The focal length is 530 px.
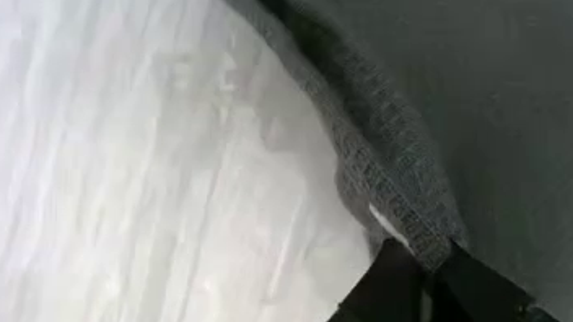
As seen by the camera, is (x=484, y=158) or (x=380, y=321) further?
(x=484, y=158)

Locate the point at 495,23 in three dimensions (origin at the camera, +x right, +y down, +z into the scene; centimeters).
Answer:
(6.0, -4.0, 14.6)

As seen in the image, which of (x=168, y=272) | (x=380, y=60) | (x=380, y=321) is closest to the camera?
(x=380, y=321)

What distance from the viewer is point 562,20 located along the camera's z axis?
144 mm

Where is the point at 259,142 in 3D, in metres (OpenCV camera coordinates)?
(-0.008, -0.006, 0.176)

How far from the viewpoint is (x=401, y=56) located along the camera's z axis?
0.483 ft

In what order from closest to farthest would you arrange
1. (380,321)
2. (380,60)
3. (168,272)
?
1. (380,321)
2. (380,60)
3. (168,272)

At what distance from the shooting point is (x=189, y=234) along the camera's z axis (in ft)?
0.608

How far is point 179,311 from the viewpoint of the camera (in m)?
0.193

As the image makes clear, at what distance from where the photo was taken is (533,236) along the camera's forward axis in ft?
0.499

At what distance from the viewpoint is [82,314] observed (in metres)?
0.194

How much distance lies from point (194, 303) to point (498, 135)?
11.9cm

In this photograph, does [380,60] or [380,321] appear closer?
[380,321]

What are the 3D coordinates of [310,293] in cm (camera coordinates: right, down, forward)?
(0.9, 4.8, 19.0)

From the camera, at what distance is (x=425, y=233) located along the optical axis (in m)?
0.103

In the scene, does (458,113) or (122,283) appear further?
(122,283)

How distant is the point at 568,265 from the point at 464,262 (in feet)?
0.287

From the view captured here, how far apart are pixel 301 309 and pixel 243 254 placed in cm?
3.0

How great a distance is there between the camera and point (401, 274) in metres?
0.085

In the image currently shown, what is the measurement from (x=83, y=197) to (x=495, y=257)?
13.3 centimetres

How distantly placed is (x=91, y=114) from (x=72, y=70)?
0.014m

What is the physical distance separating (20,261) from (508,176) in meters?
0.161

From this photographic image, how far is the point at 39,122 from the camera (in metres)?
0.176
